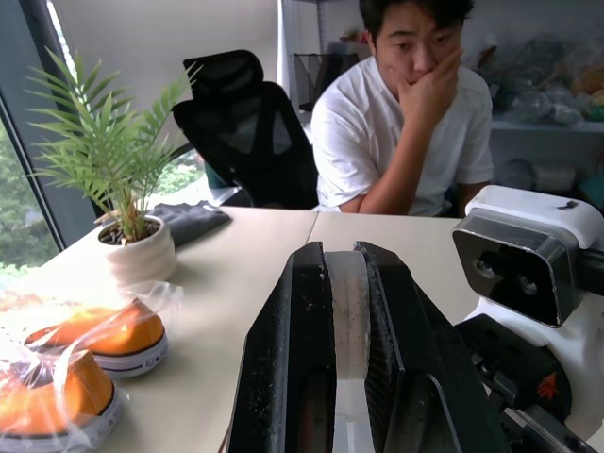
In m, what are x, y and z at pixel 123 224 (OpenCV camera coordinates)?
(-0.231, -0.008, 0.479)

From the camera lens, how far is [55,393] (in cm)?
28.5

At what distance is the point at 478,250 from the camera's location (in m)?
0.145

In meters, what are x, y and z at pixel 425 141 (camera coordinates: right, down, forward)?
(0.255, -0.184, 0.764)

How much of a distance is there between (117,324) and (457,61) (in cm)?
76.6

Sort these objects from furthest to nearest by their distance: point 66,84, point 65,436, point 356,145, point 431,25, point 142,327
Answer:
point 356,145 → point 431,25 → point 66,84 → point 142,327 → point 65,436

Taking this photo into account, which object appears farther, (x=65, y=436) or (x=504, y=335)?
(x=65, y=436)

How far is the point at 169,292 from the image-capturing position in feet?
1.335

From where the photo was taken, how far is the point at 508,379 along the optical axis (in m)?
0.133

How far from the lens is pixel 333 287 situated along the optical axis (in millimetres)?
84

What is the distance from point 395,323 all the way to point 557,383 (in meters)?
0.119

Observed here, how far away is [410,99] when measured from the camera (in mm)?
764

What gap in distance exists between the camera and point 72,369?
29.2 centimetres

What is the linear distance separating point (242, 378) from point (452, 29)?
2.747 feet

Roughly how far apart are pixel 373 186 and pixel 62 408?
0.686 m

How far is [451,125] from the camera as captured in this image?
0.882 meters

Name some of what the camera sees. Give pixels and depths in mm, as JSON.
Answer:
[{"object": "pale plunger", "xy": [345, 303], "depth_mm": 82}, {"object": "seated person", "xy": [407, 132], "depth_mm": 768}]

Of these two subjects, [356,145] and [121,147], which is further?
[356,145]
